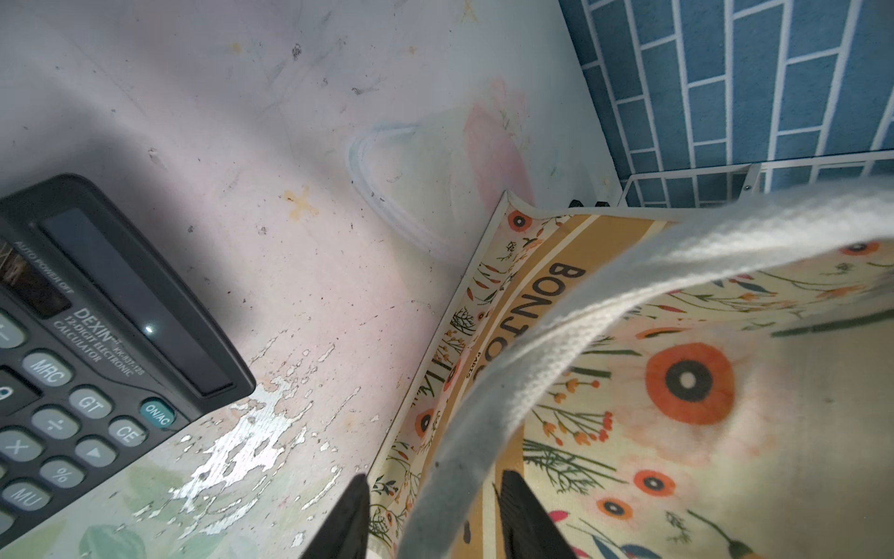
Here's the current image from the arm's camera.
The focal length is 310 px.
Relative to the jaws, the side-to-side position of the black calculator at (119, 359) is 15.2 cm left.
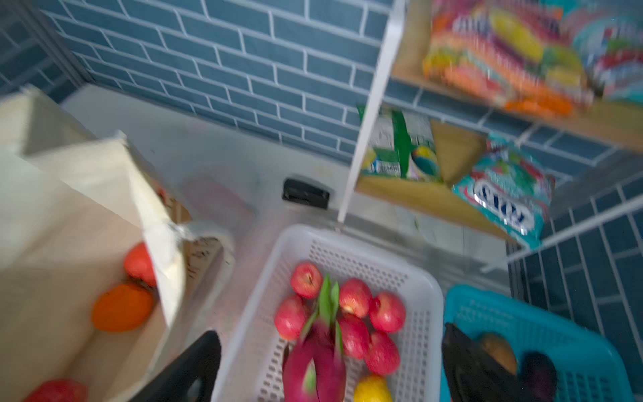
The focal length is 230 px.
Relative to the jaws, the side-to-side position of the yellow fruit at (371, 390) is 6.5 cm right.
